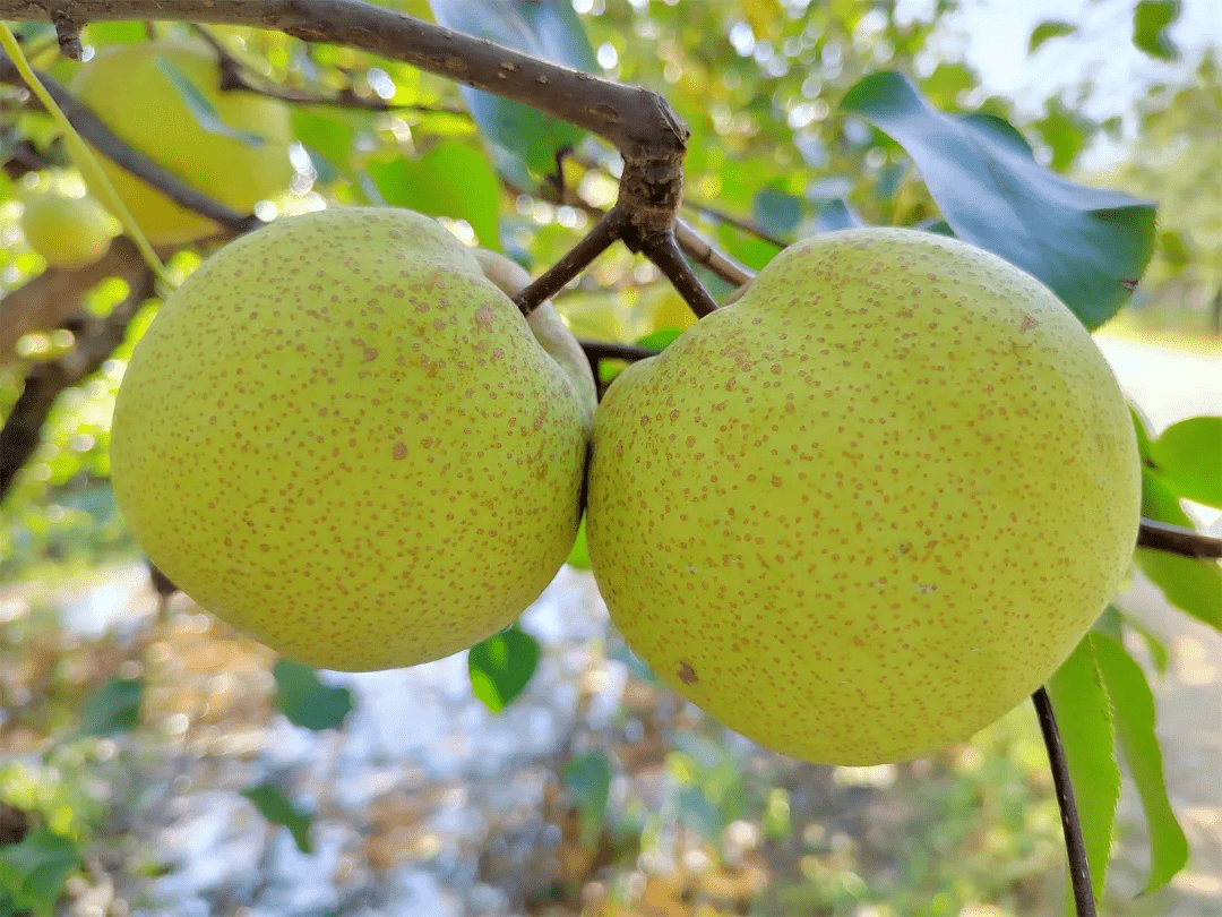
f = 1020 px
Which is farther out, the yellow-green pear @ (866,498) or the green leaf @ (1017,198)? the green leaf
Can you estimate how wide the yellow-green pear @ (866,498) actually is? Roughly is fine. 8 cm
